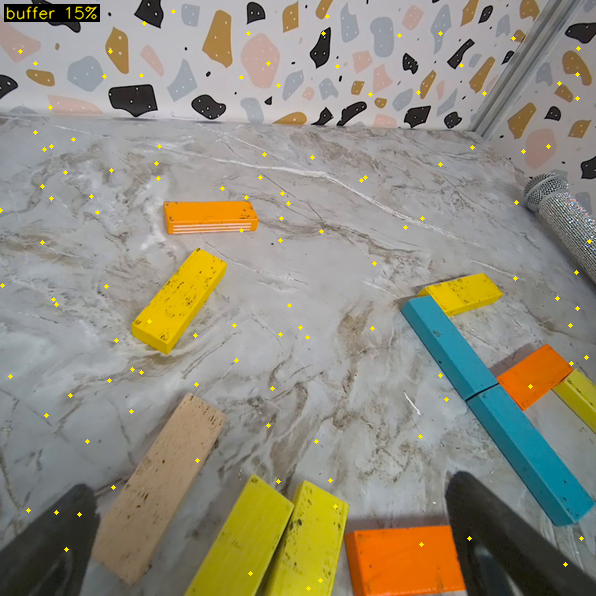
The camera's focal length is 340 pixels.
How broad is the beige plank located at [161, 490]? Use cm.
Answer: 3.0cm
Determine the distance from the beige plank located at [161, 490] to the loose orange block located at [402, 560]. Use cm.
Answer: 13.7cm
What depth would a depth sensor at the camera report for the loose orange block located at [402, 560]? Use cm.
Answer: 18.6cm
